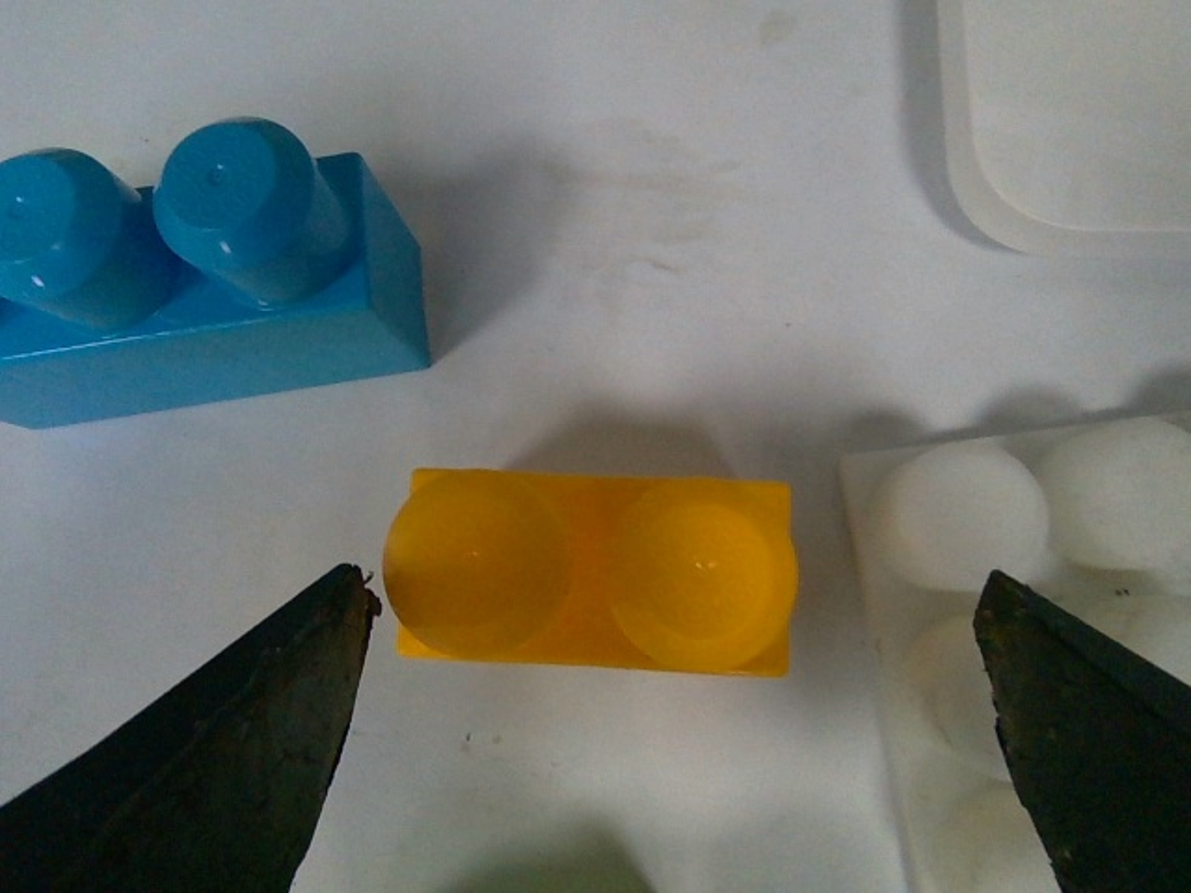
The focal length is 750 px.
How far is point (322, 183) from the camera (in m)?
0.123
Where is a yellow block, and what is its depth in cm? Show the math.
Pixel: (510, 566)
Endpoints: (384, 558), (796, 580)
Apparent span = √((796 - 384)² + (580 - 558)²) = 413 px
Real span ≈ 5.8 cm
Depth = focal length · real span / apparent span = 750 · 5.8 / 413 = 10.5 cm
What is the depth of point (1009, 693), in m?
0.093
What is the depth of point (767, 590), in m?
0.102
